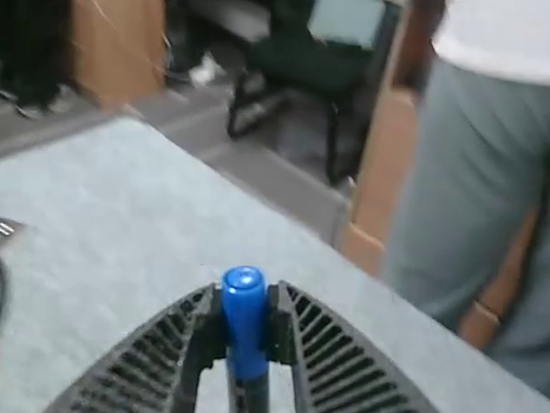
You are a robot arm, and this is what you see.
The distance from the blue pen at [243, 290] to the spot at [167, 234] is 471 millimetres.
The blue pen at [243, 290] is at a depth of 121 millimetres.
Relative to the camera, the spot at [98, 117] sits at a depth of 1885 millimetres.
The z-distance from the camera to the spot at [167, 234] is 579 millimetres.
